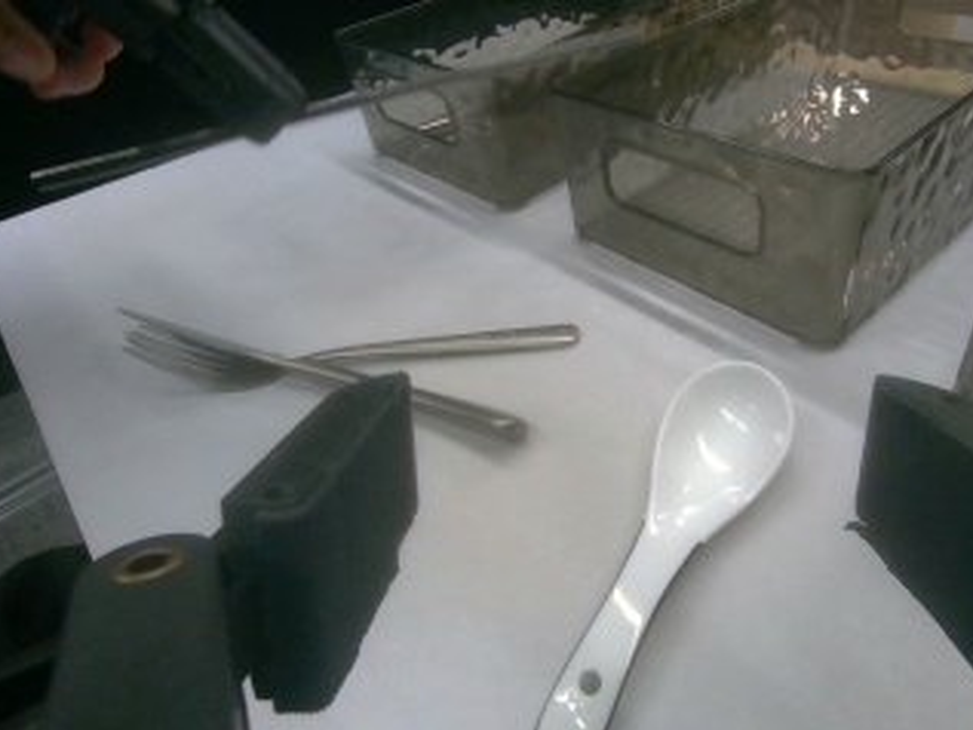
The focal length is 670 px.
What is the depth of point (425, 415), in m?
0.264
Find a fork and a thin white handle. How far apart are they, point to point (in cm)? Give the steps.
Fork: at (204, 360), depth ≈ 30.4 cm
Thin white handle: at (584, 697), depth ≈ 16.8 cm
Gap across the image ≈ 19.3 cm
Depth gap = 30.4 − 16.8 = 13.6 cm
Total distance = √(gap across the image² + depth gap²) = √(19.3² + 13.6²) = 23.6 cm
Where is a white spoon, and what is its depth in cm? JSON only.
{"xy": [728, 421], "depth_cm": 24.0}
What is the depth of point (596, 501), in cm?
22.5
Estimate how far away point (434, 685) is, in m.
0.185
